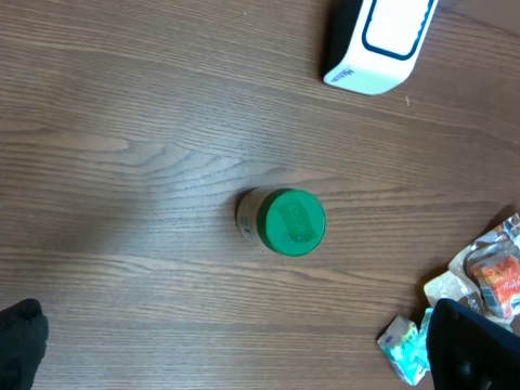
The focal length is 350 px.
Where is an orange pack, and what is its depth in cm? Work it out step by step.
Position in the image: (506, 288)
Opposite edges: (490, 258), (517, 313)
Size in pixels = sqrt((517 - 490)^2 + (313 - 258)^2) = 61 px
Actual size ≈ 7.9 cm
Depth = focal length * actual size / size in pixels = 350 * 7.9 / 61 = 45.3 cm
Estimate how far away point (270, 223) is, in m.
0.332
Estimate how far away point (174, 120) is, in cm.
38.8
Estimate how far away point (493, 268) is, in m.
0.471
